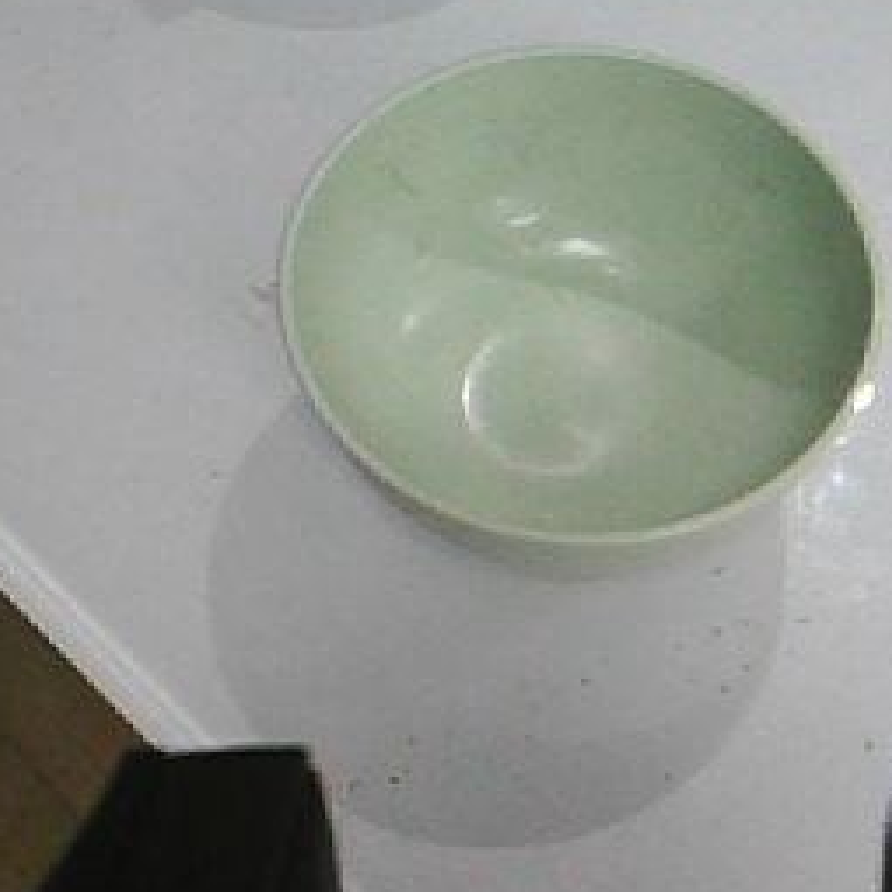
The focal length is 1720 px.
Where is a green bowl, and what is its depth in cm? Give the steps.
Pixel: (575, 288)
Edge pixels: (385, 105), (771, 491)
Apparent size = √((771 − 385)² + (491 − 105)²) = 546 px
True size ≈ 12.4 cm
Depth = focal length × true size / apparent size = 1720 × 12.4 / 546 = 39.1 cm
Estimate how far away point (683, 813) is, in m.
0.381
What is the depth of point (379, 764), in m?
0.383
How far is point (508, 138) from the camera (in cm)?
41.3
